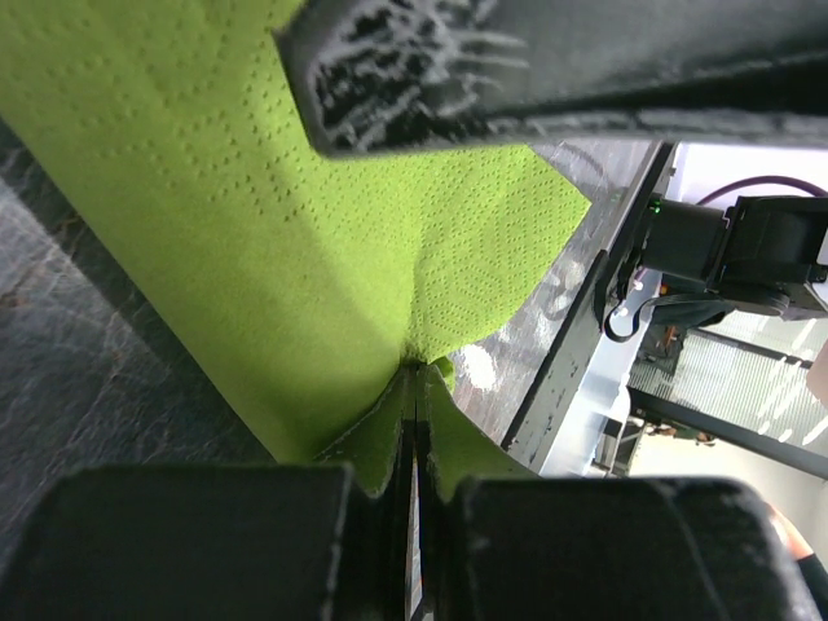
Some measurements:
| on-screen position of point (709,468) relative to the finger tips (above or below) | below |
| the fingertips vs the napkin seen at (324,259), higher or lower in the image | lower |
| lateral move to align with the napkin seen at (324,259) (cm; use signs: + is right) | -2 |
